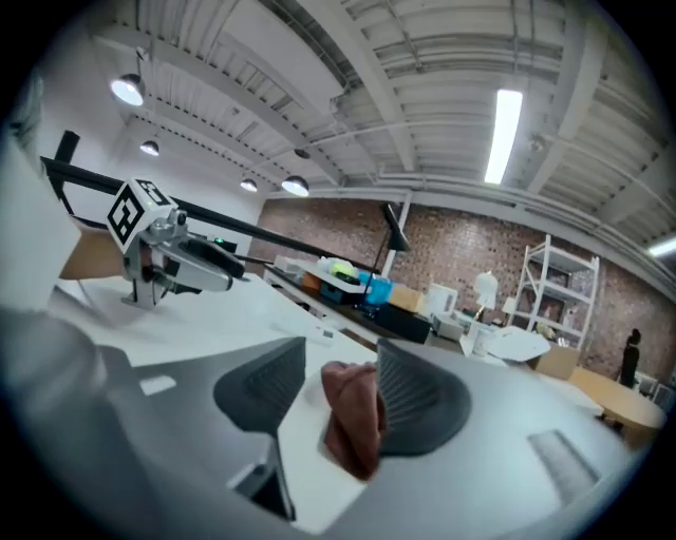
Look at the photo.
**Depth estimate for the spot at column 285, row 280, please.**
approx. 3.0 ft

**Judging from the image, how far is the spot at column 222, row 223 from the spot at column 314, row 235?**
approx. 10.6 ft

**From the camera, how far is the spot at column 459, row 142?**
approx. 5.1 ft

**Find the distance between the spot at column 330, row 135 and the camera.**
approx. 8.0 ft

